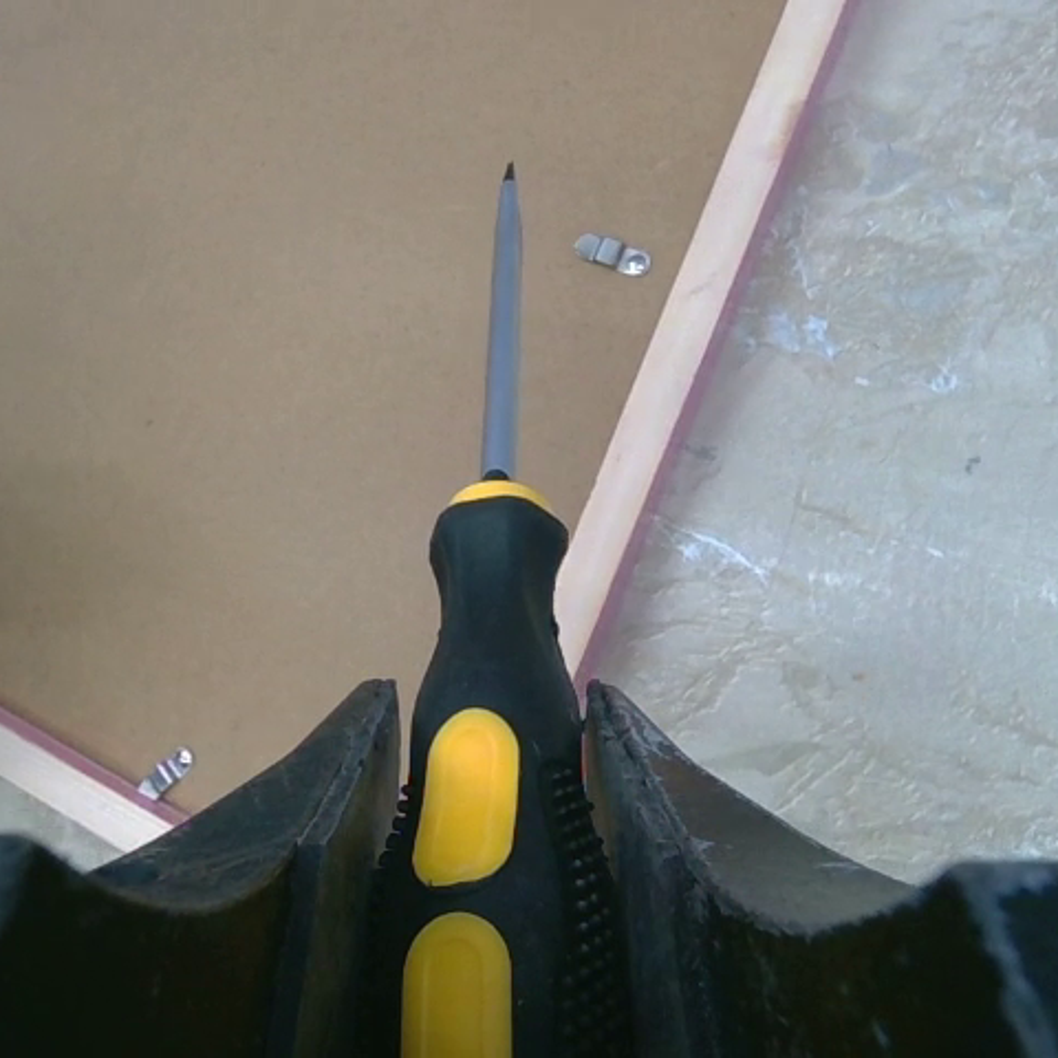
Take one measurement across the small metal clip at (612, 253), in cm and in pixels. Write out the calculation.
True size ≈ 2.3 cm
Opposite edges: (576, 240), (648, 267)
Apparent size = sqrt((648 - 576)^2 + (267 - 240)^2) = 77 px
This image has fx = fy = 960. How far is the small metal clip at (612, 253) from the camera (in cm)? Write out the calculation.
Depth = focal length * true size / apparent size = 960 * 2.3 / 77 = 28.7 cm
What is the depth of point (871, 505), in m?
0.26
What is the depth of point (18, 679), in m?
0.33
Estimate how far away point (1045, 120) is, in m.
0.26
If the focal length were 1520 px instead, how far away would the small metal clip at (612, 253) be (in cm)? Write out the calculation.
Depth = focal length * true size / apparent size = 1520 * 2.3 / 77 = 45.4 cm
